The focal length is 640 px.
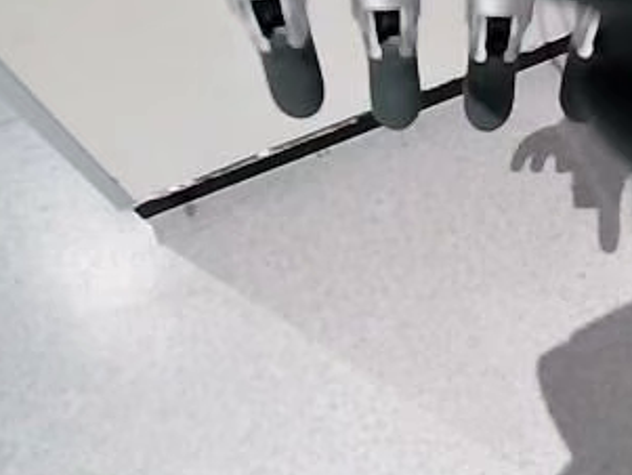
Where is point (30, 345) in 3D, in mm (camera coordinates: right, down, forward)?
(-234, 95, 597)

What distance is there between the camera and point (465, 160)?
1.975 feet

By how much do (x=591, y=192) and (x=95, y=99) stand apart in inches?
15.82

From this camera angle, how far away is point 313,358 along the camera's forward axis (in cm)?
54.5

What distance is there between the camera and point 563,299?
526mm

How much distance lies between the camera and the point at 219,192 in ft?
2.08

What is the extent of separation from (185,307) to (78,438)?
13.3 cm

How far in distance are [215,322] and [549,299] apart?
0.29 meters

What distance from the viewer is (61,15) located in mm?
454

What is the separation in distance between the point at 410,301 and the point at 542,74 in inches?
10.25

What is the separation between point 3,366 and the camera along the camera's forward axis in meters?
0.59

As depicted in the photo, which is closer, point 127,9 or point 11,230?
point 127,9

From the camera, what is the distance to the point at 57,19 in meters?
0.46

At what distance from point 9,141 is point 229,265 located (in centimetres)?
25.2

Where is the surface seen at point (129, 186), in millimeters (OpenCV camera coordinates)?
(-151, -39, 599)

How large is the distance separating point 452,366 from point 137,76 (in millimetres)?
315

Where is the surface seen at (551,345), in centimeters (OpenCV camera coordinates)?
(19.7, 8.8, 51.1)

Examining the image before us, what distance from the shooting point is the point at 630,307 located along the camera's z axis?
0.51m

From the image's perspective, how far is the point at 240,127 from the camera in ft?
1.91
